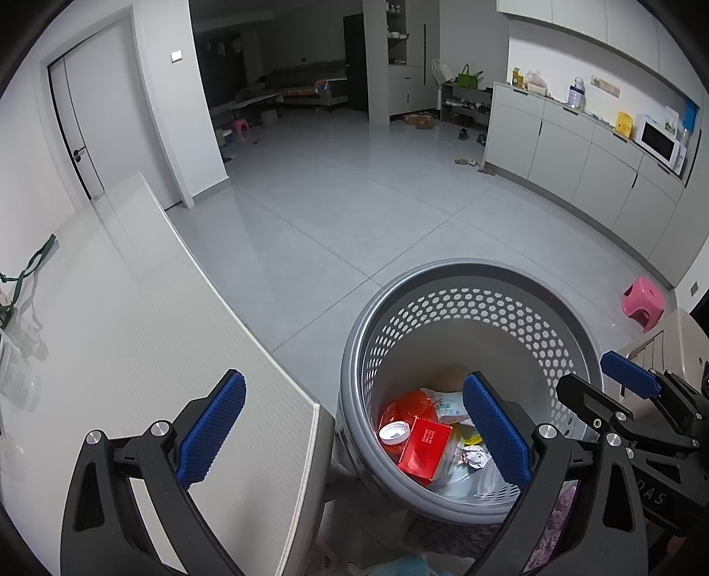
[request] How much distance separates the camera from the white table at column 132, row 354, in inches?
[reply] The white table at column 132, row 354 sits about 7.6 inches away.
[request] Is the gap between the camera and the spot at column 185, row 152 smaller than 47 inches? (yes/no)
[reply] No.
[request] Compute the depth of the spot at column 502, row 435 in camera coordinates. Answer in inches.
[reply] Its depth is about 2.8 inches.
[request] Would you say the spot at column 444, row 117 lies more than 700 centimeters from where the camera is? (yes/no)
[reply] No.
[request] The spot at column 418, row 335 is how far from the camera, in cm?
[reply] Roughly 32.9 centimeters.
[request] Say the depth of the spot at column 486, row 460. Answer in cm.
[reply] 32.7 centimeters.
